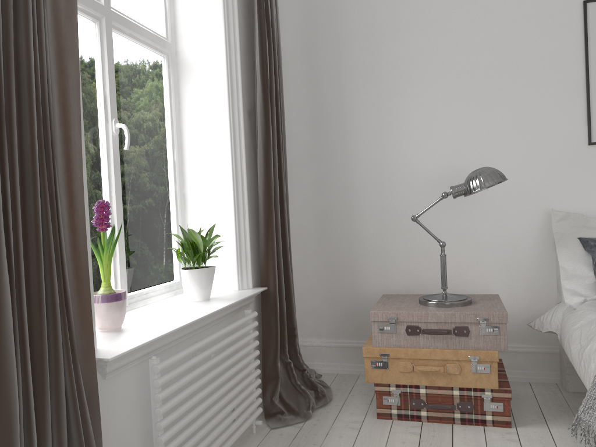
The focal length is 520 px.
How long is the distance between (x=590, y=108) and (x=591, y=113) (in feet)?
0.10

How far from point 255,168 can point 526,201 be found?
62.8 inches

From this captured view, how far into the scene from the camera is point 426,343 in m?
2.53

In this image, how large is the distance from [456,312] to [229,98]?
156 cm

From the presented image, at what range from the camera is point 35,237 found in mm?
1268

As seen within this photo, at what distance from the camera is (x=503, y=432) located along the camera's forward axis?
2403mm

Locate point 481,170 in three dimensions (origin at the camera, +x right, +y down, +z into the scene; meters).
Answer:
(0.92, -0.27, 2.58)

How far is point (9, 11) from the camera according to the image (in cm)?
123

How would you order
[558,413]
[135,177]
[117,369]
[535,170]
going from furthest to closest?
[535,170] → [558,413] → [135,177] → [117,369]

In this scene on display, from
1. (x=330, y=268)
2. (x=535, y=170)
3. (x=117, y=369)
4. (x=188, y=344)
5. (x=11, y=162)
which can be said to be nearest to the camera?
(x=11, y=162)

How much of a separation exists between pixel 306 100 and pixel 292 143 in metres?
0.29

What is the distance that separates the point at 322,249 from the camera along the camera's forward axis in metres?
3.40

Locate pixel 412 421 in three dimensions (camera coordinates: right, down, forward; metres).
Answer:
(0.57, 0.99, 2.57)

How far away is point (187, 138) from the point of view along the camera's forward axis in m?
2.73

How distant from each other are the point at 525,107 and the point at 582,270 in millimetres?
1015

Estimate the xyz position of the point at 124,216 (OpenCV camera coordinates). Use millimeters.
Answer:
(-777, -33, 2309)

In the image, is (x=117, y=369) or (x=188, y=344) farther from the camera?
(x=188, y=344)

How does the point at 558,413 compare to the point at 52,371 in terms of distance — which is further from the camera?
the point at 558,413

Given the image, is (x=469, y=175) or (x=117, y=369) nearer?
(x=117, y=369)

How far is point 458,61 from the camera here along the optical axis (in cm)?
311

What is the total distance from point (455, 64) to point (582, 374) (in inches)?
74.7

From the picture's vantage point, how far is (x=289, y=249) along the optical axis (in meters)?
3.09

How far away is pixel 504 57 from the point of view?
3037mm
